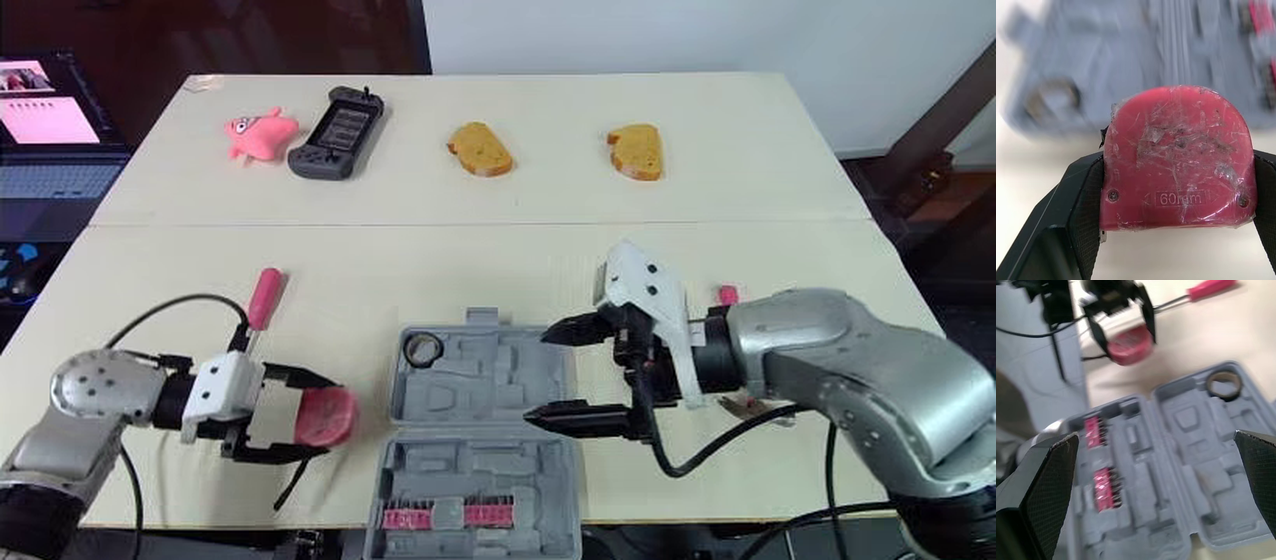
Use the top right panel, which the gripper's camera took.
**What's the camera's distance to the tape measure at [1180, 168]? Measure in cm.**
8.2 cm.

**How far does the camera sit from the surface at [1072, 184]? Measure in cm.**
7.3 cm.

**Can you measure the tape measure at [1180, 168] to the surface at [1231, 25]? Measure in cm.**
18.2 cm.

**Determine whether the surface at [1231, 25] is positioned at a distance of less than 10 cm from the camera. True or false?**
False.

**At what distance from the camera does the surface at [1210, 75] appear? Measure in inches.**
7.1 in.

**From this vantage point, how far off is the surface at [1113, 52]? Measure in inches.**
8.3 in.

